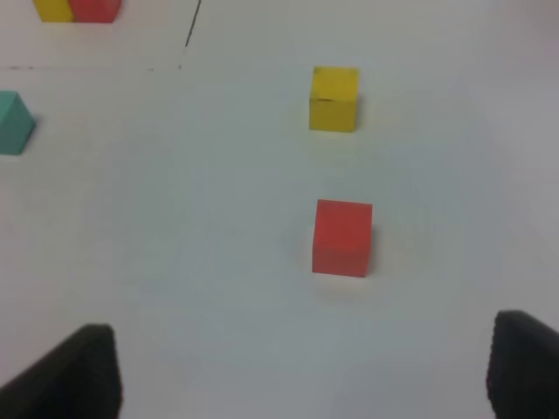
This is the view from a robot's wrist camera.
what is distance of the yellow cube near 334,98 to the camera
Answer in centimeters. Its depth is about 45.1 cm.
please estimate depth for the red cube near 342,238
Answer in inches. About 14.6 in from the camera.
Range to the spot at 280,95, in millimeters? I'd estimate 514 mm.
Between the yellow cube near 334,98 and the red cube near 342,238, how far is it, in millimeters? Best guess: 140 mm.
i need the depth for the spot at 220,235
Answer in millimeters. I'd estimate 420 mm.
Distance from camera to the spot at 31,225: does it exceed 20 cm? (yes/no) Yes
